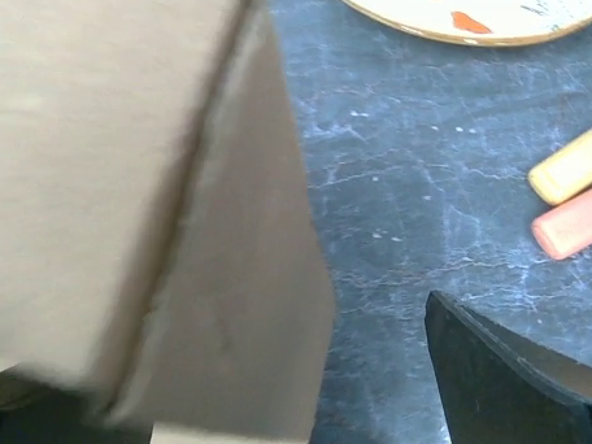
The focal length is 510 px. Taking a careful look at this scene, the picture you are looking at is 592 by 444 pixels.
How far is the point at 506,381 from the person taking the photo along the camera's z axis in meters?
0.090

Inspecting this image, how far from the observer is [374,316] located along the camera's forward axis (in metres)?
0.264

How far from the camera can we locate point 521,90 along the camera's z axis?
0.285 m

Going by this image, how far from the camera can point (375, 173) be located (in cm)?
28.6

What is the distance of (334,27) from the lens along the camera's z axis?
12.44 inches

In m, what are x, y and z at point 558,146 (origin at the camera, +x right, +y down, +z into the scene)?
(0.143, -0.041, 0.273)

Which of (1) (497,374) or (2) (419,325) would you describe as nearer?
(1) (497,374)

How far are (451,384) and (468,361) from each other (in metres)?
0.015

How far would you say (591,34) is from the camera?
0.288 metres

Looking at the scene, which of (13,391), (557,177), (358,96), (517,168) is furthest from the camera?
(358,96)

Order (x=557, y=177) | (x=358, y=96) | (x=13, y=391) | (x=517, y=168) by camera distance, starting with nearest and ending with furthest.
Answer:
(x=13, y=391), (x=557, y=177), (x=517, y=168), (x=358, y=96)

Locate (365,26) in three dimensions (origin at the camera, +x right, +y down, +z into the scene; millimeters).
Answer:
(43, -120, 313)

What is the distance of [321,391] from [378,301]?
5.5 centimetres

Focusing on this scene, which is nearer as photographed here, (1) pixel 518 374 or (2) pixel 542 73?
(1) pixel 518 374

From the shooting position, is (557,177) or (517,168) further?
(517,168)

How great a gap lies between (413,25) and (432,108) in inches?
1.84

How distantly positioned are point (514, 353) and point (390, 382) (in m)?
0.169

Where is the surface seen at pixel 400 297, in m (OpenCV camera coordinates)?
(0.055, 0.040, 0.264)

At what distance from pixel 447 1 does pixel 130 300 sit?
0.949ft

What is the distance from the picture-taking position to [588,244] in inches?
9.66

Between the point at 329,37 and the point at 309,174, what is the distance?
3.59 inches

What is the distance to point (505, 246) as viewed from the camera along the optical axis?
263 mm

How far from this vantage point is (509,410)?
0.292 ft
